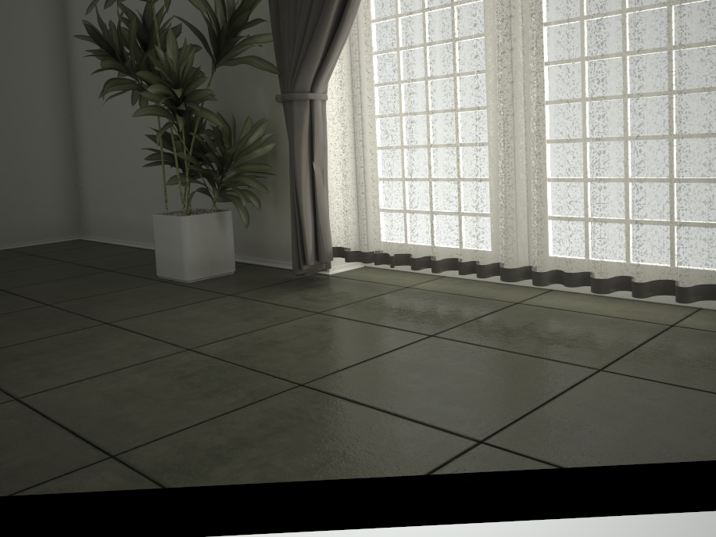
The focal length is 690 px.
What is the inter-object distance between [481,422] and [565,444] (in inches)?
8.3

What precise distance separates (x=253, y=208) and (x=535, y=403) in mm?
2607

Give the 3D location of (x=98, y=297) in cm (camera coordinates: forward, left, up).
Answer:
(339, 127, -14)

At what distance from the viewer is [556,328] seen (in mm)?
2503

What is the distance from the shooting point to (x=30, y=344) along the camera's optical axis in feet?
8.55

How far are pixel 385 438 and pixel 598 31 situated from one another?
64.5 inches

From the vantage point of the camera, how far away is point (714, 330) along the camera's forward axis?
7.88ft

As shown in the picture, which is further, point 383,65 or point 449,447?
point 383,65

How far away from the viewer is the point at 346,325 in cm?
267

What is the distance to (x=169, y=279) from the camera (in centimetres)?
376

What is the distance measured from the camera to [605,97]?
2.43 meters

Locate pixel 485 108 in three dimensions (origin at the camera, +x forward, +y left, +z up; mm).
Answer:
(2806, -528, 660)

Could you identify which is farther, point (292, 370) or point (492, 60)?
point (492, 60)

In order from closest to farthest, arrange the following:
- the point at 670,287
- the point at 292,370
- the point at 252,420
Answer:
the point at 252,420 < the point at 292,370 < the point at 670,287

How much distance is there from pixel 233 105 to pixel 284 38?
88cm

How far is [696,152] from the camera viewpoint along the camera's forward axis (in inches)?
90.7

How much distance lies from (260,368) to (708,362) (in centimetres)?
134

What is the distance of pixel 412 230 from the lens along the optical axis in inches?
124

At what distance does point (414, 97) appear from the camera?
9.93 ft

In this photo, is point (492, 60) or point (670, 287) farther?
point (492, 60)

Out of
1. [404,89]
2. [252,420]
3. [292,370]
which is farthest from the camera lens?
[404,89]

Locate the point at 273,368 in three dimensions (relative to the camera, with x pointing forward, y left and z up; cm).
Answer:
(221, 27, -31)

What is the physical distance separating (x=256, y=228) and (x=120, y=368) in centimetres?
193
